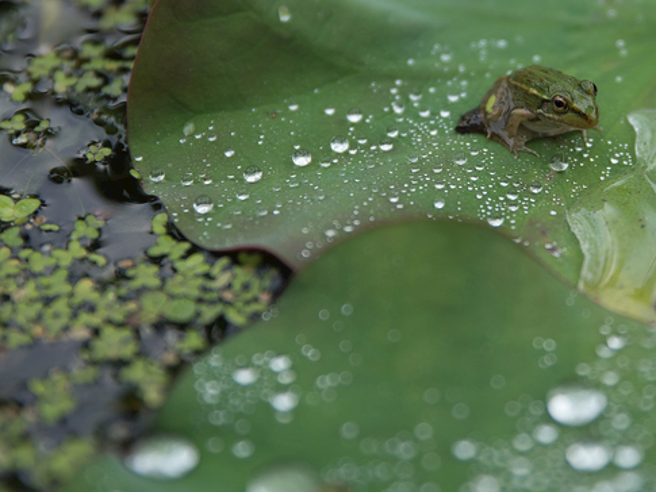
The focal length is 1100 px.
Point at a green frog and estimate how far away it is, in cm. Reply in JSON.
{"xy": [532, 107], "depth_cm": 20.1}
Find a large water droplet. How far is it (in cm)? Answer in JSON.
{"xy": [635, 230], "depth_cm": 19.3}
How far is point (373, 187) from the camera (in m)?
0.198
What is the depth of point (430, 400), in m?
0.174
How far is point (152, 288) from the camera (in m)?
0.199
